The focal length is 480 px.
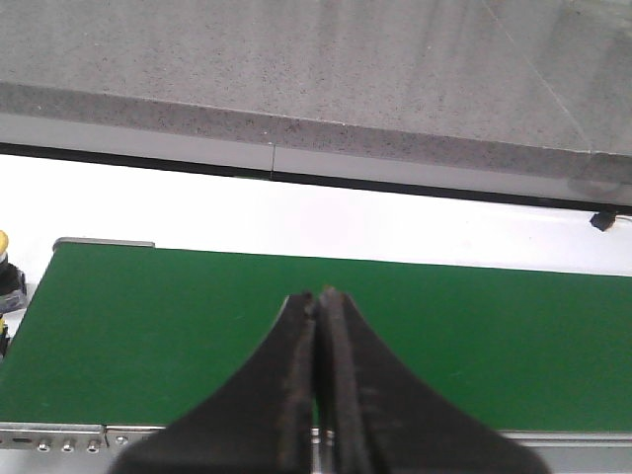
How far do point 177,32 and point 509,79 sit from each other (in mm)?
462

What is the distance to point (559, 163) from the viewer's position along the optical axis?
57.8 centimetres

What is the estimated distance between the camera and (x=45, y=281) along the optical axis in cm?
36.6

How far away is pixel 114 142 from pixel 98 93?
2.65 inches

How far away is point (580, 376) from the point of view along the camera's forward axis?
0.370 m

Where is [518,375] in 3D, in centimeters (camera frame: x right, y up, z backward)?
(15.1, -12.0, -36.4)

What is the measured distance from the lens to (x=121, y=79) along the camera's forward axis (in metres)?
0.535

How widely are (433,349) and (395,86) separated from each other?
0.366 metres

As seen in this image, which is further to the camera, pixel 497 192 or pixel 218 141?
pixel 497 192

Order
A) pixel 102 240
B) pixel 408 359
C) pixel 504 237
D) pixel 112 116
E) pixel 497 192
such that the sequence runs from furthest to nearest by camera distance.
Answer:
pixel 497 192 → pixel 504 237 → pixel 112 116 → pixel 102 240 → pixel 408 359

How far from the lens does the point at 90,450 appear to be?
0.978 ft

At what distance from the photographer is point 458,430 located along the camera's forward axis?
0.064 metres

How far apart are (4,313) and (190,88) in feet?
0.940

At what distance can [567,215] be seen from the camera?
630 mm

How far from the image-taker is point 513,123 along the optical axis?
0.590 m

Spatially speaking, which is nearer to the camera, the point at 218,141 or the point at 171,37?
the point at 218,141

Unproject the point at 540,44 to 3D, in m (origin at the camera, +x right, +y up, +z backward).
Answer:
(0.377, 0.286, -0.822)

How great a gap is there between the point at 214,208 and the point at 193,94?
128 mm

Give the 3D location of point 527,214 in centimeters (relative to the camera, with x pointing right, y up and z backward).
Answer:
(26.9, 0.0, -62.0)

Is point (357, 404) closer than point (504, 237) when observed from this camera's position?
Yes

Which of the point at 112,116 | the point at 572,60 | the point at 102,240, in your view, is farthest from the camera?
the point at 572,60

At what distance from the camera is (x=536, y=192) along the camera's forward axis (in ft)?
2.059

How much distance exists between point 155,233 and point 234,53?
261mm
